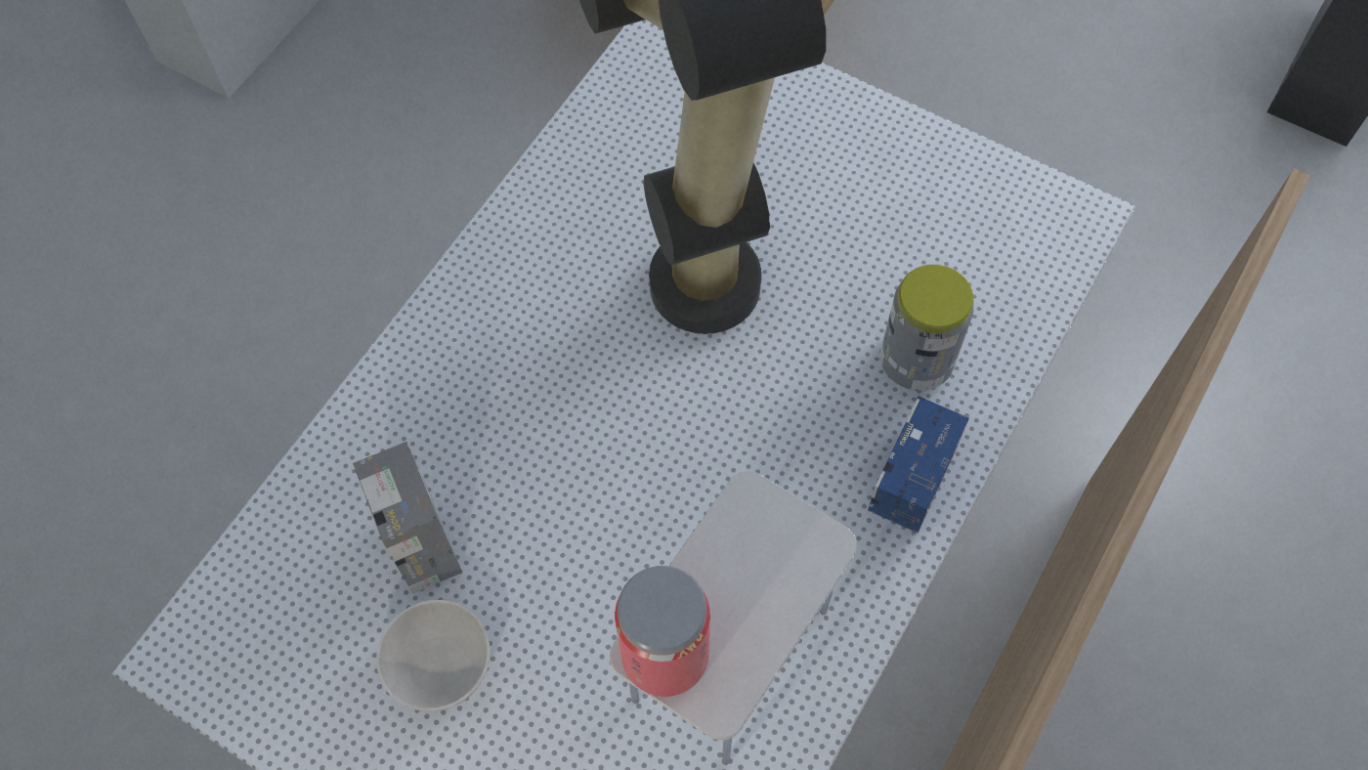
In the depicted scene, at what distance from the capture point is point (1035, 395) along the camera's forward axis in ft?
8.183

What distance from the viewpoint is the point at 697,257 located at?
5.116 ft

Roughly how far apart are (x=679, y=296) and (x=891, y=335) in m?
0.262

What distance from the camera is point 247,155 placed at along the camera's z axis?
274.1 centimetres

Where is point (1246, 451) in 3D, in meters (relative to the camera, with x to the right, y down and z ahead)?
(0.985, 0.117, 2.442)

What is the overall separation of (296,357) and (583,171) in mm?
964

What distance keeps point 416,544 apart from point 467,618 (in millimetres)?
113

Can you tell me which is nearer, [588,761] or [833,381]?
[588,761]

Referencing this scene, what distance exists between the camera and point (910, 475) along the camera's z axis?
5.018ft

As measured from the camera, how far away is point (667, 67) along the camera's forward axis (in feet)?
6.151

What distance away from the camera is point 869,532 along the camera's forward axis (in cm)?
157.7

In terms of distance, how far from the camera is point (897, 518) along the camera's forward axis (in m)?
1.567

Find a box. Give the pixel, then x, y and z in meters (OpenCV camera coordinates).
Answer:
(918, 464), at (0.258, 0.088, 1.535)

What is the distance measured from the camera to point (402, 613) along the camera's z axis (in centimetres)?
148.9

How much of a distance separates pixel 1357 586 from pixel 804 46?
167.6 centimetres

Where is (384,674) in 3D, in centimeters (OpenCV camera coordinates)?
(-31.6, 30.5, 147.0)

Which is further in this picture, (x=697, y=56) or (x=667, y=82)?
(x=667, y=82)

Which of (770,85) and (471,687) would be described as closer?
(770,85)
